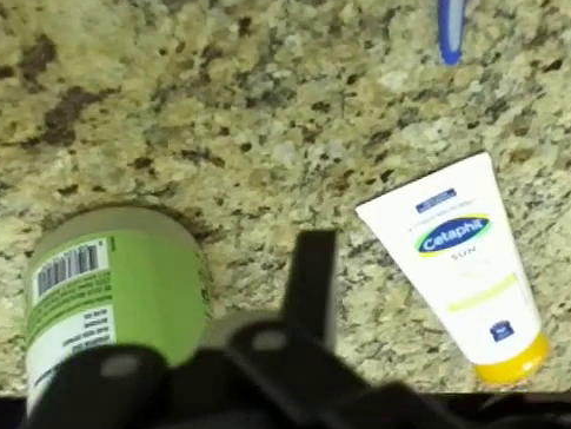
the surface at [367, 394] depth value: 99 millimetres
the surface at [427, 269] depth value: 384 millimetres
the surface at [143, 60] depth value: 279 millimetres
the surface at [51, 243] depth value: 324 millimetres
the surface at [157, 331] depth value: 295 millimetres
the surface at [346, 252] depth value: 388 millimetres
